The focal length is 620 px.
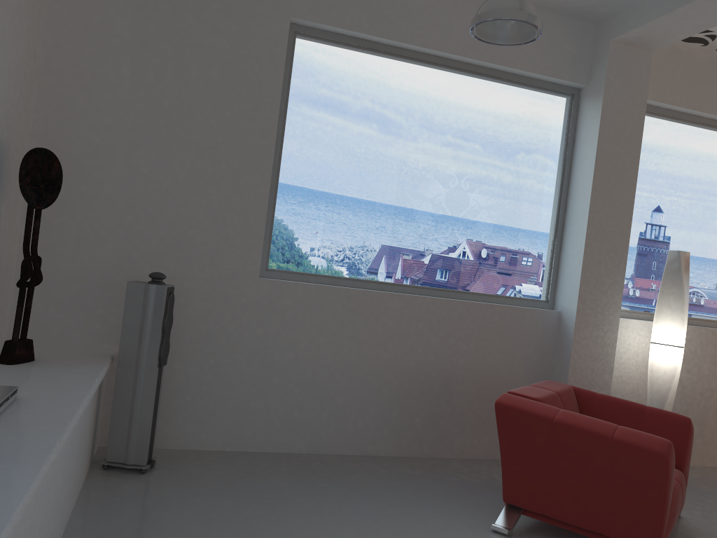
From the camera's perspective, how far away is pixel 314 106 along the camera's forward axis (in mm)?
4449

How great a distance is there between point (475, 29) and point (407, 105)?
4.28ft

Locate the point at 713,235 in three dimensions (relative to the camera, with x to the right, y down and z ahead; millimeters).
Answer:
(3129, -300, 5478)

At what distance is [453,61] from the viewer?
4702mm

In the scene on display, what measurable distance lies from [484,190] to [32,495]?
3.86m

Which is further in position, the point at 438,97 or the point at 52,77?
the point at 438,97

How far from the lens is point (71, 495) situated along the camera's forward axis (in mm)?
2966

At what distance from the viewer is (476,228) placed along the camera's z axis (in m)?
4.84

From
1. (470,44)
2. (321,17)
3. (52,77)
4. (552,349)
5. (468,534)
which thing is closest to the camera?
(468,534)

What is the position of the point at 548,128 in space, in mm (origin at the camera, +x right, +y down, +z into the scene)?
(1526, -1127, 4983)

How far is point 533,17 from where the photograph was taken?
3.18 meters

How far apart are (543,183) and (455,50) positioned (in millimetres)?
1271

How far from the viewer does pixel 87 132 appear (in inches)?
155

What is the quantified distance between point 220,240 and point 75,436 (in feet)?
5.50

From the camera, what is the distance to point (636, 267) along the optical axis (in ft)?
17.3

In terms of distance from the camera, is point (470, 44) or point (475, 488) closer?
point (475, 488)

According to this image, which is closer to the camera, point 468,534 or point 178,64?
point 468,534

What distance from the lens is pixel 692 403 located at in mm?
5327

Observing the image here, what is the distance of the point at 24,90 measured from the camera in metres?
3.57

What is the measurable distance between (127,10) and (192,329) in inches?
82.5

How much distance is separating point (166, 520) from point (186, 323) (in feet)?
4.57

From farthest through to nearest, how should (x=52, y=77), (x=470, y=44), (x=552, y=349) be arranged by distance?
1. (x=552, y=349)
2. (x=470, y=44)
3. (x=52, y=77)

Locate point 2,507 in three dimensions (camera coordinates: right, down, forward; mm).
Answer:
(-907, 607, 1582)
